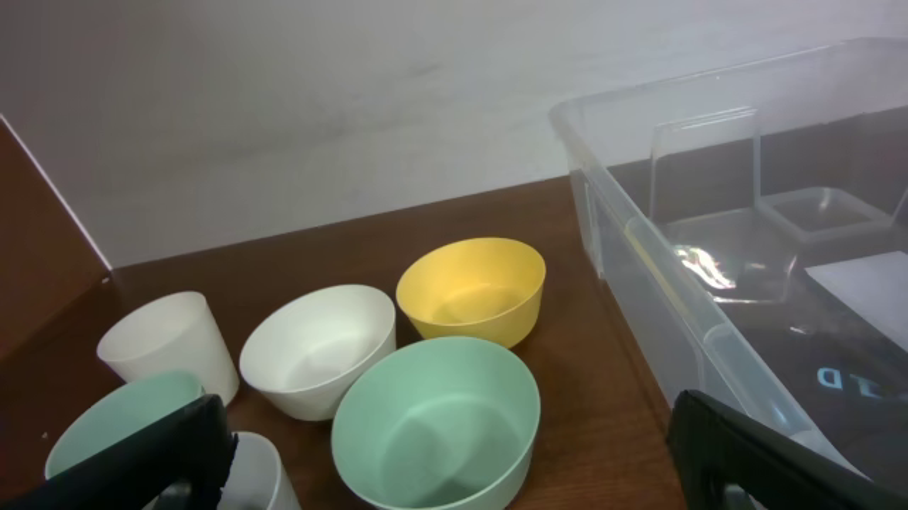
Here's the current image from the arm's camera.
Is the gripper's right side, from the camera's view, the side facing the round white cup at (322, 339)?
no
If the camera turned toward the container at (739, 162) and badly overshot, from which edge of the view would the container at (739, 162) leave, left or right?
left
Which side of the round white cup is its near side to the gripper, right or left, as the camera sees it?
right
